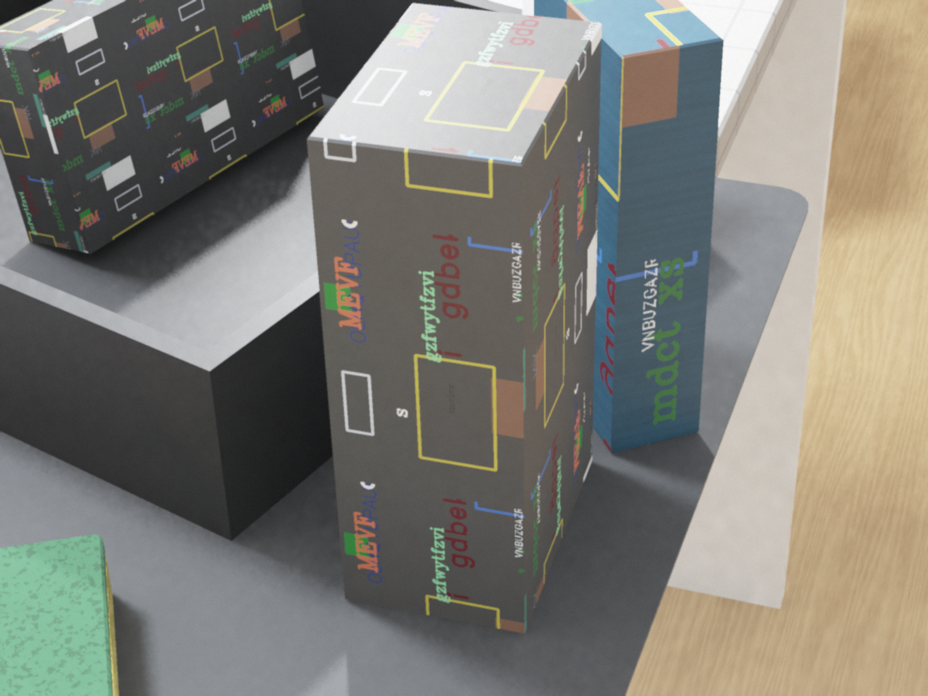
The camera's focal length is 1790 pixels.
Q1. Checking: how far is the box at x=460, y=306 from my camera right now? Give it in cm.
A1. 53.0

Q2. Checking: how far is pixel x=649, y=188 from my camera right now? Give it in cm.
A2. 61.6

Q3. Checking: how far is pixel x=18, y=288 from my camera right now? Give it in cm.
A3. 64.4

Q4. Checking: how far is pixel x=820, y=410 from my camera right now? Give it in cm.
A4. 179.6

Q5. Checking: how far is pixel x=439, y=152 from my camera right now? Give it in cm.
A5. 50.3

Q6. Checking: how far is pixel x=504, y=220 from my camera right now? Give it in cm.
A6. 50.9

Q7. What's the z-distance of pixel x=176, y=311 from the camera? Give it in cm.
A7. 76.1

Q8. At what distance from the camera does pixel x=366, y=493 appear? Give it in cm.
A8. 58.4

